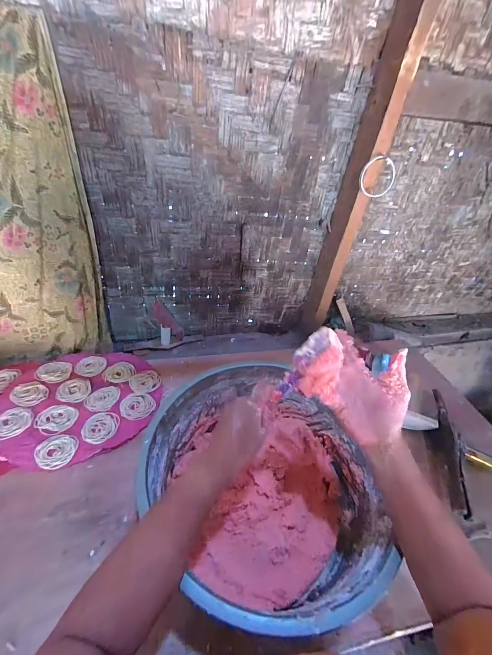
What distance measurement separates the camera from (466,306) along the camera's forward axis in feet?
4.303

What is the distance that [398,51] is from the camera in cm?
61.0

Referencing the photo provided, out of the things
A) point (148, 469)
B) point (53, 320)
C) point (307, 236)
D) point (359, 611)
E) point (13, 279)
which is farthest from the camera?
point (307, 236)

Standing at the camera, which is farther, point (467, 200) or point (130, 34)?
point (467, 200)

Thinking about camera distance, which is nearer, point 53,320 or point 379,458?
point 379,458

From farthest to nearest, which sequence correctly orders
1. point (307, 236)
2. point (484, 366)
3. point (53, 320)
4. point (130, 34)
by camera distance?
point (484, 366) > point (307, 236) > point (53, 320) > point (130, 34)

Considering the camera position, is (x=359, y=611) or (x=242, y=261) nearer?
(x=359, y=611)

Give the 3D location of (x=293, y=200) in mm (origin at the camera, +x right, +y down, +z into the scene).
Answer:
(139, -372, 845)

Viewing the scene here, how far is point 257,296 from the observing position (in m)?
1.036

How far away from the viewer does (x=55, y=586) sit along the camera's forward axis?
0.454 metres

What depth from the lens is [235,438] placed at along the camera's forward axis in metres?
0.376

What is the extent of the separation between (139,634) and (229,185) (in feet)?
2.796

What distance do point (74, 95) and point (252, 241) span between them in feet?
1.731

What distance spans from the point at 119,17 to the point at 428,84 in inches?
27.45

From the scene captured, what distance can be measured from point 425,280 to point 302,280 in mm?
515

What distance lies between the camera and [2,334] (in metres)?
0.817

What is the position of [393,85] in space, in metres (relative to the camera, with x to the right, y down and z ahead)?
(0.323, -0.532, 0.631)

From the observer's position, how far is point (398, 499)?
37.2cm

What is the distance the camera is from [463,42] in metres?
0.688

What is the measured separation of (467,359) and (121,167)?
5.388 feet

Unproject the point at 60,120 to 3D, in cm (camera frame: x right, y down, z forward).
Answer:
(-38.5, -43.2, 59.9)

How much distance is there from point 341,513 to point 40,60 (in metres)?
1.036

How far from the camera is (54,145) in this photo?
2.017 ft
